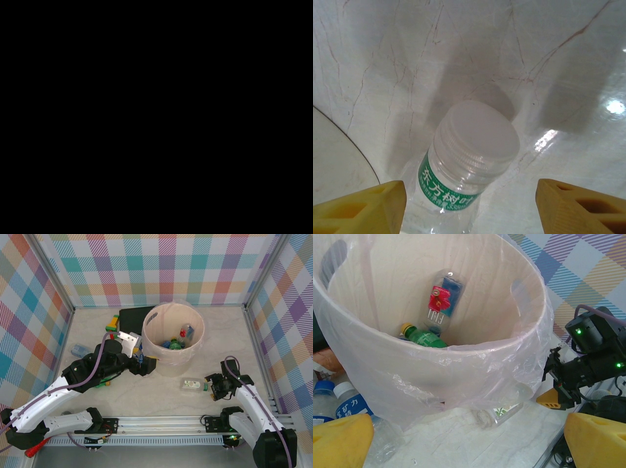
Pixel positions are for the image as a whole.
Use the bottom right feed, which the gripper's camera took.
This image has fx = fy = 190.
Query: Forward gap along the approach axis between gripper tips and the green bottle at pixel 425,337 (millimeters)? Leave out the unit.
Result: 288
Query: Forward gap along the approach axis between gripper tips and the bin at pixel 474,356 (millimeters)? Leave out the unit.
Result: 66
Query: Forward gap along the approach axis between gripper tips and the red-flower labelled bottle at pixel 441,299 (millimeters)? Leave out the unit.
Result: 291
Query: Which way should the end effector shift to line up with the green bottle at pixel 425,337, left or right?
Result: left
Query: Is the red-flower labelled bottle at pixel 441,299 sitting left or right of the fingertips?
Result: left
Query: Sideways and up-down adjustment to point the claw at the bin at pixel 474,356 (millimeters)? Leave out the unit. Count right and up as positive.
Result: +6, +3
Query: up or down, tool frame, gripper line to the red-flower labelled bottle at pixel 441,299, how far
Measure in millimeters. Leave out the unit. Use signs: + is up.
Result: +3
